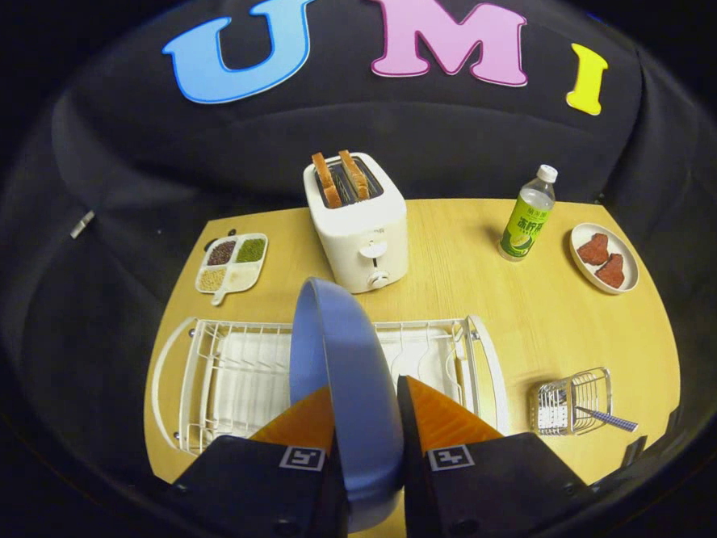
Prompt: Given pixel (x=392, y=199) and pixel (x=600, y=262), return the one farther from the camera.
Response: Pixel (x=600, y=262).

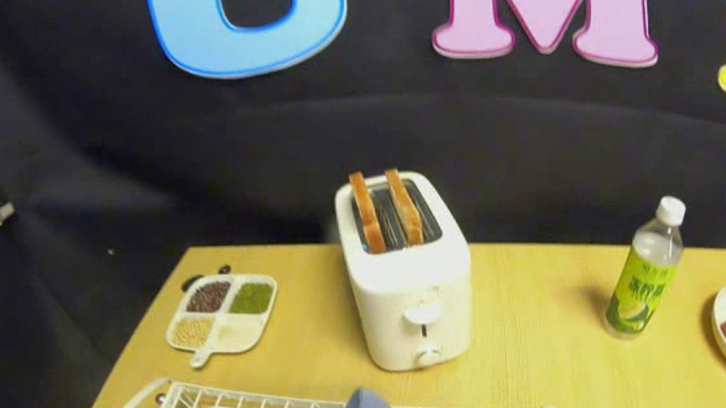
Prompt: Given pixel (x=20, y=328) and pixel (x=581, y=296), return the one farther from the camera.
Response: Pixel (x=20, y=328).

